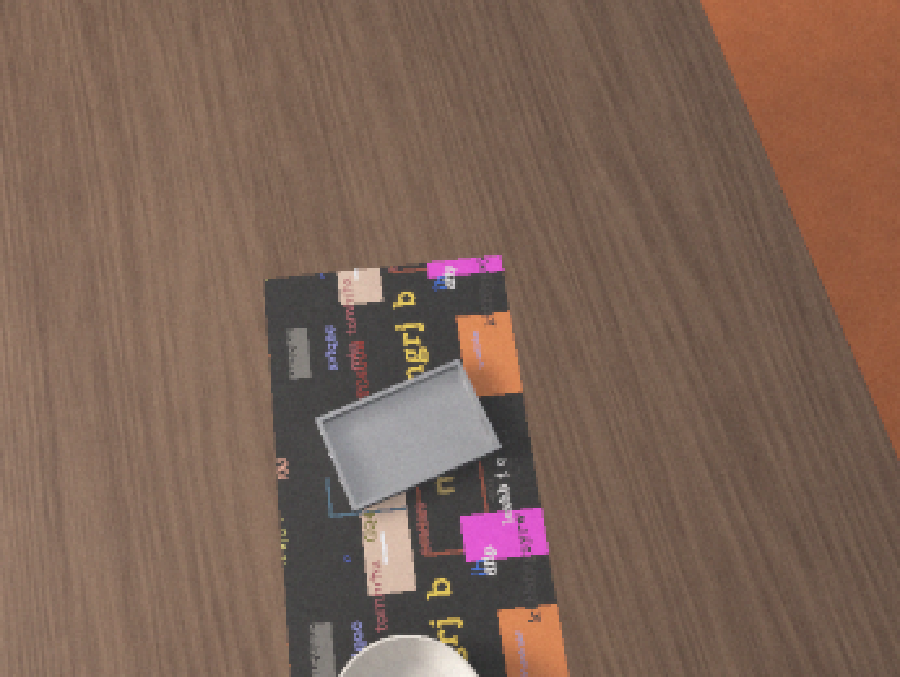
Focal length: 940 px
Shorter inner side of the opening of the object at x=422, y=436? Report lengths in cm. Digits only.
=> 8.2
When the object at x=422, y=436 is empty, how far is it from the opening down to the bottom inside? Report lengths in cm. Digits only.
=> 1.3
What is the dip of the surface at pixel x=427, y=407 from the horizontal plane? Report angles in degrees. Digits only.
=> 0
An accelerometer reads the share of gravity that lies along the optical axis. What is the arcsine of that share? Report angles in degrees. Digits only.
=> 71
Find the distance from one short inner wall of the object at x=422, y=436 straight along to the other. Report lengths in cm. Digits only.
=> 13.6
